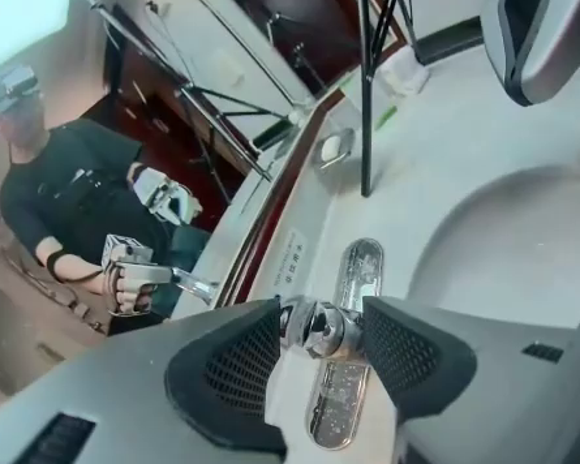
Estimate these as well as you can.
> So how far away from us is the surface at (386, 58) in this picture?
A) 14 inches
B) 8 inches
A
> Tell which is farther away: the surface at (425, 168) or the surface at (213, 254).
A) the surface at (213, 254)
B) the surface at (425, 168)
A
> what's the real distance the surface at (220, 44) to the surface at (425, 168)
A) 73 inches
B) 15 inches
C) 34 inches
C
